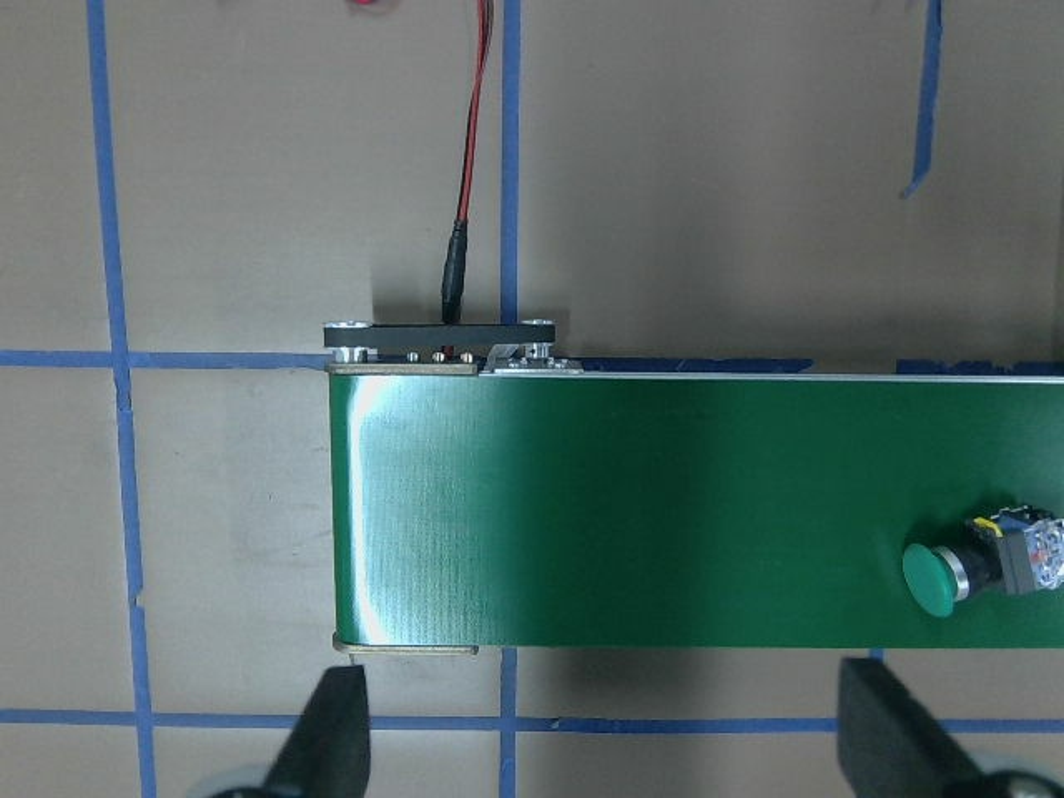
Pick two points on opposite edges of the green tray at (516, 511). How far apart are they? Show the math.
Physical size: about 34.7 cm
Opposite edges: (334, 509), (980, 513)
Size in the image = sqrt((980 - 334)^2 + (513 - 509)^2) = 646 px
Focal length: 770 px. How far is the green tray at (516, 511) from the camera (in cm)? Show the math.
Depth = focal length * physical size / size in the image = 770 * 34.7 / 646 = 41.4 cm
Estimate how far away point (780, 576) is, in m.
0.417
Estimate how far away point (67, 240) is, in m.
0.462
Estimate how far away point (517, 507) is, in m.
0.412
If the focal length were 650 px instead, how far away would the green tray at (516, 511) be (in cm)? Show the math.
Depth = focal length * physical size / size in the image = 650 * 34.7 / 646 = 34.9 cm
